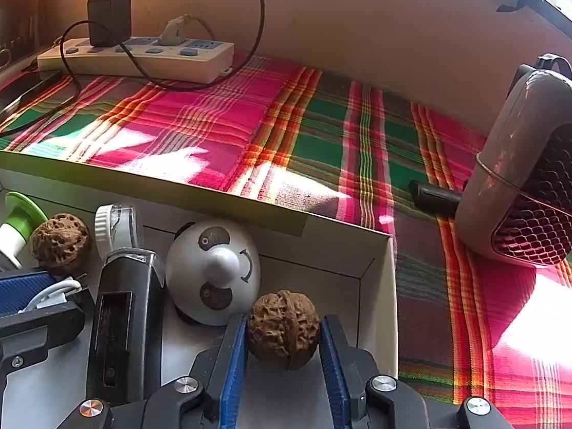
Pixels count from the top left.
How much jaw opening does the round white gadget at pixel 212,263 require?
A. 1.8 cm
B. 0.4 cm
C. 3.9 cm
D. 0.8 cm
C. 3.9 cm
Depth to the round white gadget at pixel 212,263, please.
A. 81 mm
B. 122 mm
B. 122 mm
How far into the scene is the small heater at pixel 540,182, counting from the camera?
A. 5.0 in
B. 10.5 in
A. 5.0 in
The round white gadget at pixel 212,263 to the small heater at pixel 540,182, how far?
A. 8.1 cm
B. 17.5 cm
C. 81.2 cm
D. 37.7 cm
B. 17.5 cm
